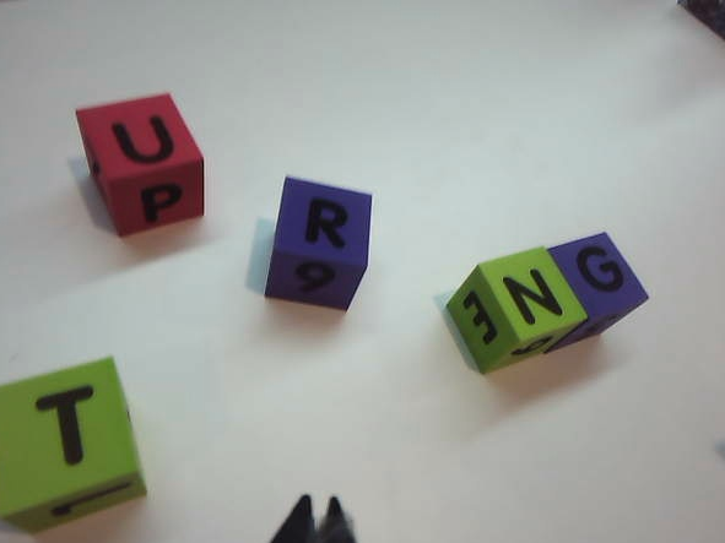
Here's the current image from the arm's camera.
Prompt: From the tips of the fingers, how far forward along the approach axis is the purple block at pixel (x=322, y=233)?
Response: 21.4 cm along the approach axis.

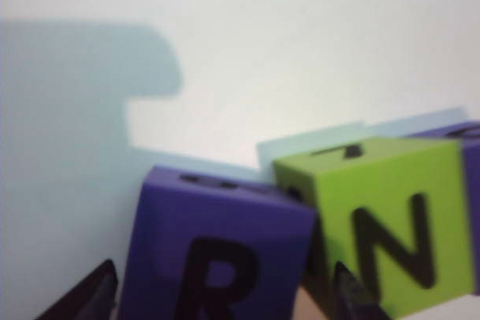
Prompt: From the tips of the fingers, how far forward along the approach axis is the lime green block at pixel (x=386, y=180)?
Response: 2.3 cm along the approach axis.

